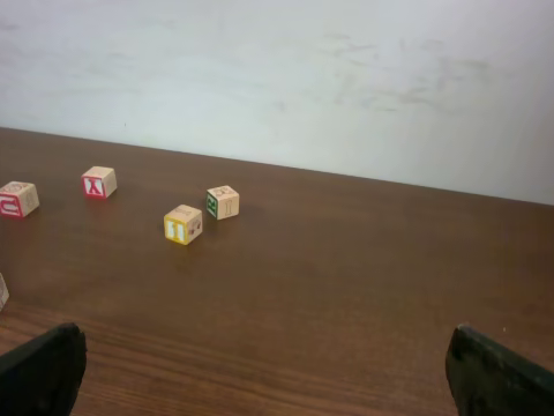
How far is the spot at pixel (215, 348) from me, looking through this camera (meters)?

Roughly 0.299 m.

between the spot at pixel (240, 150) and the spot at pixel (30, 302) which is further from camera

The spot at pixel (240, 150).

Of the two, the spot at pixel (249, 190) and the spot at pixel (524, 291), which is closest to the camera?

The spot at pixel (524, 291).

